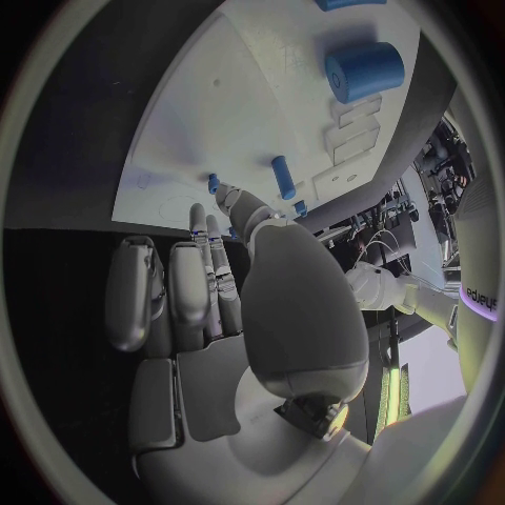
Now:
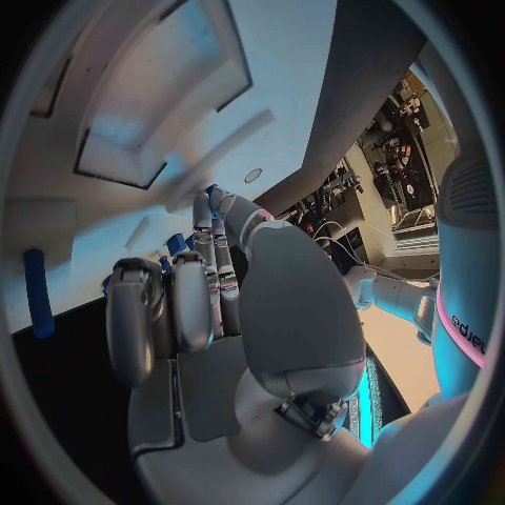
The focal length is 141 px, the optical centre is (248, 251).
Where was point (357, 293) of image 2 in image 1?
[401, 296]
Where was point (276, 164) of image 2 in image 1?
[361, 175]
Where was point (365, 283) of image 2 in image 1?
[410, 289]
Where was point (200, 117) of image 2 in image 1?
[357, 150]
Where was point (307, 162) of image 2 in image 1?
[376, 177]
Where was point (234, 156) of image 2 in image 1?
[350, 165]
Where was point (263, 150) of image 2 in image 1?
[360, 166]
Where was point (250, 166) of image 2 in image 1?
[352, 172]
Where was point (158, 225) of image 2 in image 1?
[302, 189]
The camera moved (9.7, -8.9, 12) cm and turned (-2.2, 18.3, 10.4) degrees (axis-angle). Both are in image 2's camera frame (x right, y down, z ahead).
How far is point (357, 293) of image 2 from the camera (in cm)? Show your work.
Same point in image 1: (401, 296)
Lens distortion: too large to triangulate
Depth ≈ 36.5 cm
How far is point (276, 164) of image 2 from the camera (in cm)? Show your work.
Same point in image 1: (361, 175)
Lens distortion: too large to triangulate
Depth ≈ 16.7 cm
